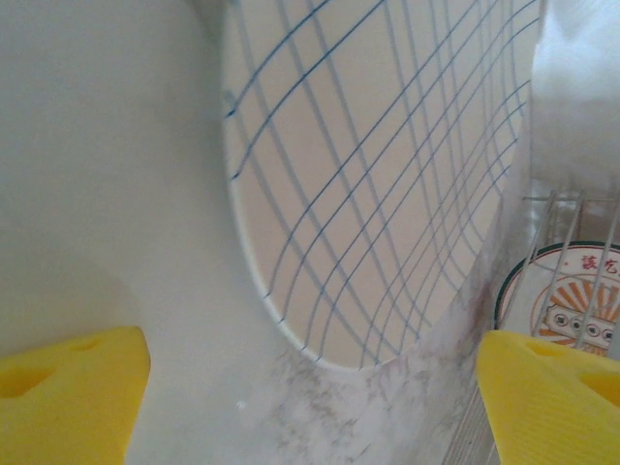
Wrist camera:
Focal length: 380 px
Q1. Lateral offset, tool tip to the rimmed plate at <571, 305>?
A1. right 236 millimeters

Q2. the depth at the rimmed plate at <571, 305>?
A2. approx. 344 millimeters

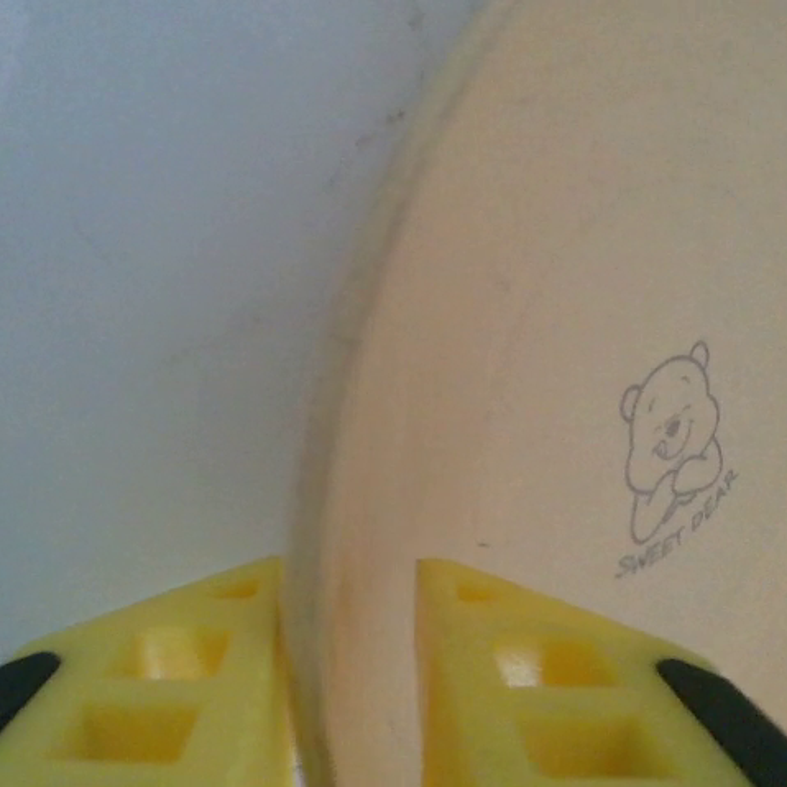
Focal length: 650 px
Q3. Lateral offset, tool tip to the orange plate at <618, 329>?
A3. right 46 millimeters

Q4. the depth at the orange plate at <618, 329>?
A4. approx. 115 millimeters

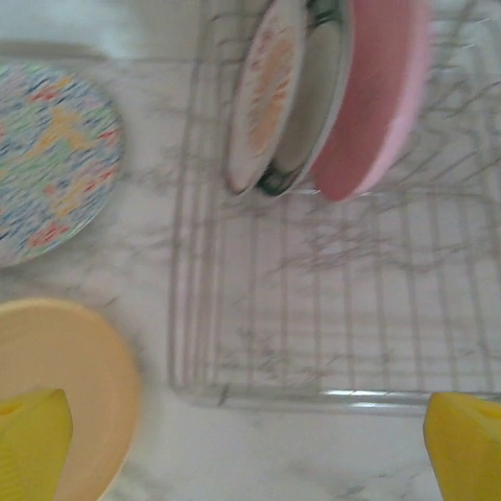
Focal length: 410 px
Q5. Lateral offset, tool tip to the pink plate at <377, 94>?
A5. right 88 millimeters

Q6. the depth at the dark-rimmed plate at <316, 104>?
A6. approx. 305 millimeters

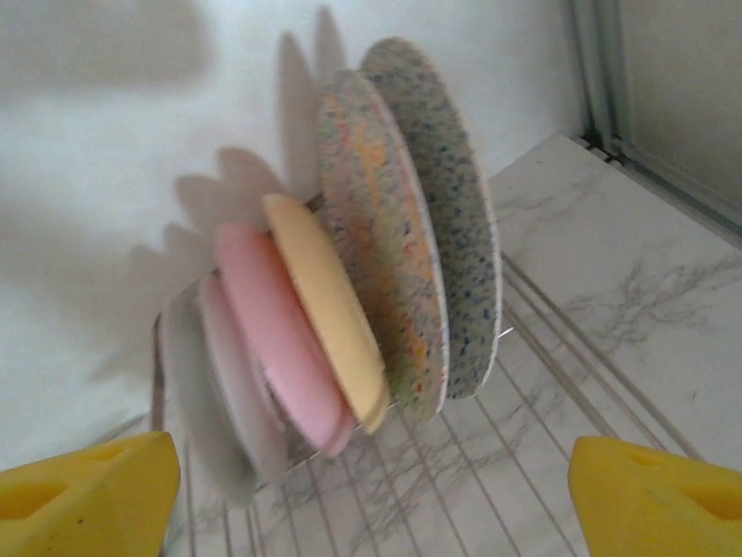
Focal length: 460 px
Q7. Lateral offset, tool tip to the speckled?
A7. right 43 millimeters

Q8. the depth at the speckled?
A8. approx. 233 millimeters

